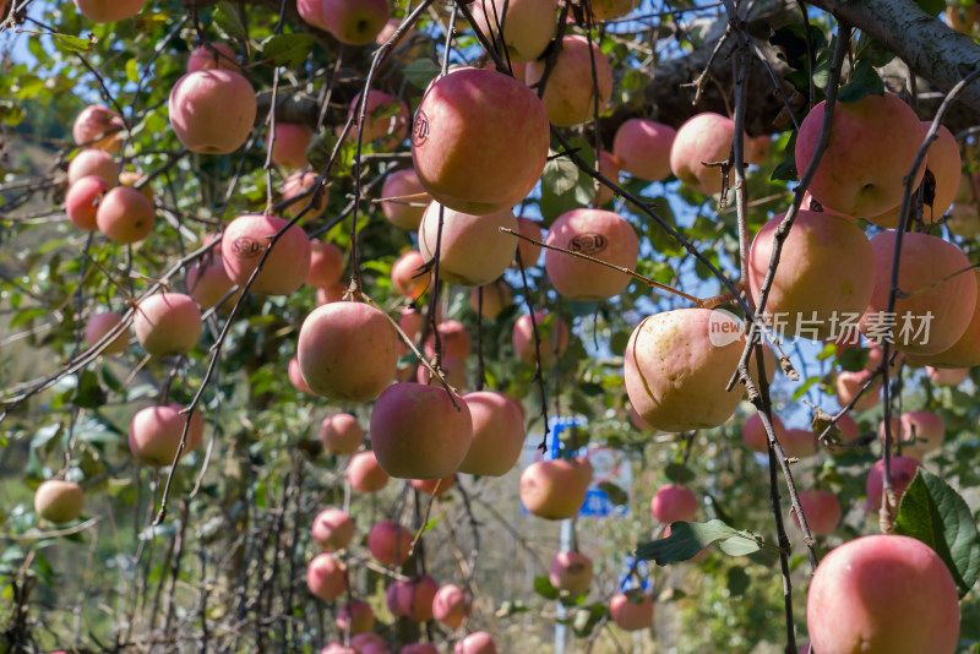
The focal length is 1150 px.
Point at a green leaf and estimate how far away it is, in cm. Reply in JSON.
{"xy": [696, 541], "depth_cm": 69.7}
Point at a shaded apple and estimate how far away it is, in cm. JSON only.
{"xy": [348, 350], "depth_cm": 84.3}
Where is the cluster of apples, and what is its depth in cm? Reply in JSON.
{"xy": [105, 181], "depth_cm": 139.1}
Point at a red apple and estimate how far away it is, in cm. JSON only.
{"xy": [479, 141], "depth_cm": 69.6}
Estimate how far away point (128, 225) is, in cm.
129.1
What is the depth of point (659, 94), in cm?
152.7
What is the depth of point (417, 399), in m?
0.84
